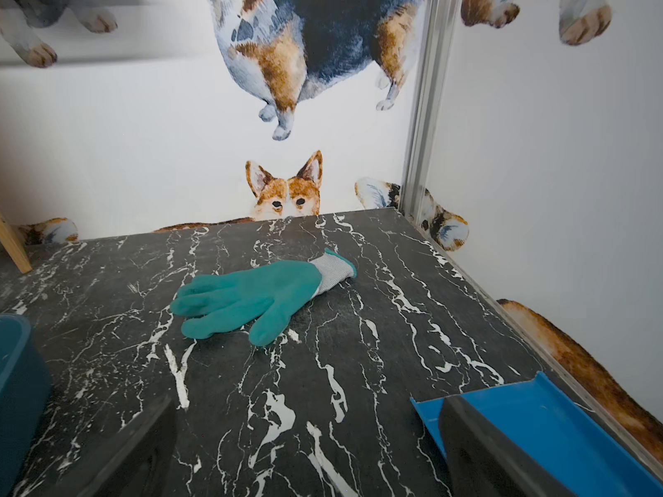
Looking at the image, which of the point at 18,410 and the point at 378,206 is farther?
the point at 378,206

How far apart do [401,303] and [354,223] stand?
20.6 cm

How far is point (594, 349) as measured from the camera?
0.31 metres

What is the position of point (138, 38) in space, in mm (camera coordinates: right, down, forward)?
(-287, -291, 393)

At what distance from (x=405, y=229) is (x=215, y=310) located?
338 mm

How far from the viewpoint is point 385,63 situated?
0.49 metres

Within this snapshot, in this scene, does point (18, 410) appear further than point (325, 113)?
No

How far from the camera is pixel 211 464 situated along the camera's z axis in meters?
0.20

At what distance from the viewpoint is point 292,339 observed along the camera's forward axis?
298mm

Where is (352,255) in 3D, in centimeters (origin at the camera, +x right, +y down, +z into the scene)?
(2.9, 1.0, 43.0)

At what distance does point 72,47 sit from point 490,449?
608 millimetres

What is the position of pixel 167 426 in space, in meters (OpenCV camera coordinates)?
(-0.047, 0.048, 0.075)

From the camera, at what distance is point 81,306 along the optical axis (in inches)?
13.01

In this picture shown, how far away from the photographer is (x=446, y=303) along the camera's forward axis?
0.35m

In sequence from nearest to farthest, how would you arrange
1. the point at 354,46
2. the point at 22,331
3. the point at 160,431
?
1. the point at 160,431
2. the point at 22,331
3. the point at 354,46

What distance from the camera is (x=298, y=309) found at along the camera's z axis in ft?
1.05

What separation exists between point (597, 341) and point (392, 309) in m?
0.20

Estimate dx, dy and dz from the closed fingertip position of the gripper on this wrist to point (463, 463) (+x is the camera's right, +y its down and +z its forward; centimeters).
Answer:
(4.6, 0.8, -0.9)

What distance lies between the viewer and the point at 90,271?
0.39 m

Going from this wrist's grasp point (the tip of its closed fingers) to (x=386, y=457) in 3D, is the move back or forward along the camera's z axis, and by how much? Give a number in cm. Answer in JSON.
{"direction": "forward", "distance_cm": 11.7}

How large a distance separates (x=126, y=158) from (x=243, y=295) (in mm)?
345

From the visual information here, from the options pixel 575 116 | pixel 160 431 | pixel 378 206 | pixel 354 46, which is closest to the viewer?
pixel 160 431

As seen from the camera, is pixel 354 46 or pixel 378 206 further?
pixel 378 206

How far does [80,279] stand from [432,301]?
0.49m

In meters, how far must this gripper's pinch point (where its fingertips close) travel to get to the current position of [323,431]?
0.16

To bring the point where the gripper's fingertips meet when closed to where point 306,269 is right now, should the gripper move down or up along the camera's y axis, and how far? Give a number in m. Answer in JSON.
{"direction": "up", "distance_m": 0.025}

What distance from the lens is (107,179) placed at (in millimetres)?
463
